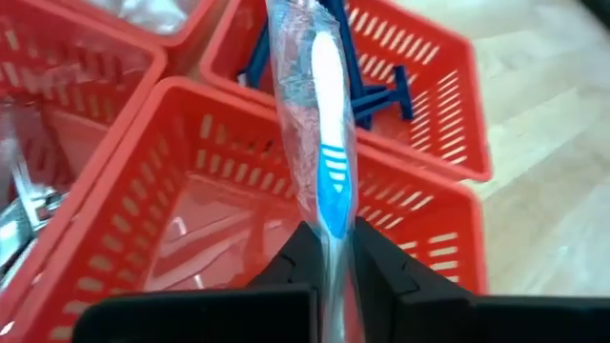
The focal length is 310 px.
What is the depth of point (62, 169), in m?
0.141
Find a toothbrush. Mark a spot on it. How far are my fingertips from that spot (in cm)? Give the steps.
Where the fingertips would meet: pixel (336, 228), depth ≈ 11.0 cm
Toothbrush: pixel (334, 186), depth ≈ 10.2 cm
Forward = object depth - fingertip depth = 10.2 - 11.0 = -0.8 cm
Right of the fingertips ≈ -0.1 cm
Down from the fingertips ≈ -1.5 cm
Straight-line distance = sqrt(forward^2 + right^2 + down^2) = sqrt((-0.8)^2 + (-0.1)^2 + (-1.5)^2) = 1.7 cm
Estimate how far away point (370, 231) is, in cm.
9.3
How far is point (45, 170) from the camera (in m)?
0.134
